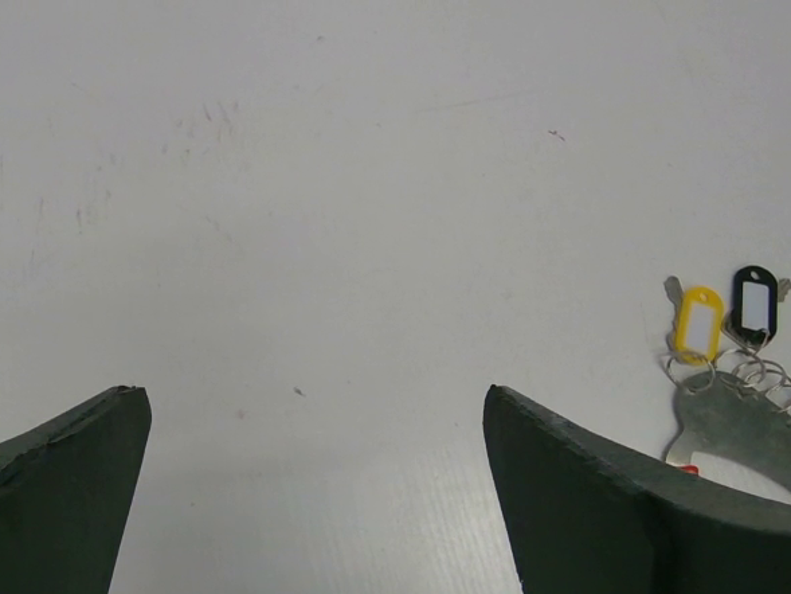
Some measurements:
**Would the yellow tag remain out ahead of the end effector after it moves 300 mm forward? Answer yes or no.**
no

